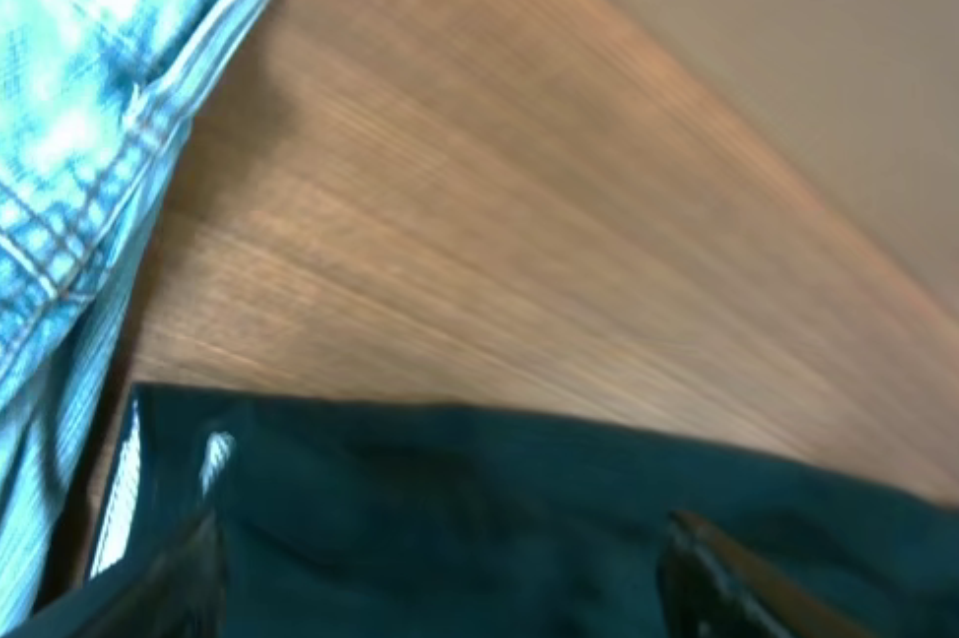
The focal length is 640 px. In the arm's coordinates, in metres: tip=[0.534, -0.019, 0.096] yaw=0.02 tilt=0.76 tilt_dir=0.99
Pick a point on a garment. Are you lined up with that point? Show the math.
Garment: pixel (20, 69)
Where the gripper would land if lowered straight down: (268, 471)
Offset right in the image: about -0.066 m
Offset up in the image: about 0.083 m
Image right, in the arm's axes = (cos(yaw), sin(yaw)) = (cos(0.02), sin(0.02)) = (1.000, 0.020)
Image up, in the arm's axes = (-sin(yaw), cos(yaw)) = (-0.020, 1.000)
Move = offset right * image right + offset up * image up = -0.066 * (1.000, 0.020) + 0.083 * (-0.020, 1.000) = (-0.068, 0.082) m
Target = tip + move = (0.534, -0.019) + (-0.068, 0.082) = (0.466, 0.063) m
Length of the move = sqrt((-0.068)^2 + 0.082^2) = 0.107 m
Lined up (within 0.02 m)? 0.107 >= 0.02, so no
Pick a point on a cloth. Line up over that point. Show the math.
Cloth: pixel (444, 528)
Where the gripper would land if lowered straight down: (268, 471)
Offset right in the image: about 0.061 m
Offset up in the image: about -0.021 m
Image right, in the arm's axes = (cos(yaw), sin(yaw)) = (cos(0.02), sin(0.02)) = (1.000, 0.020)
Image up, in the arm's axes = (-sin(yaw), cos(yaw)) = (-0.020, 1.000)
Move = offset right * image right + offset up * image up = 0.061 * (1.000, 0.020) + (-0.021) * (-0.020, 1.000) = (0.061, -0.020) m
Target = tip + move = (0.534, -0.019) + (0.061, -0.020) = (0.595, -0.039) m
Length of the move = sqrt(0.061^2 + (-0.020)^2) = 0.064 m
Lined up before moving (within 0.02 m)? 0.064 >= 0.02, so no
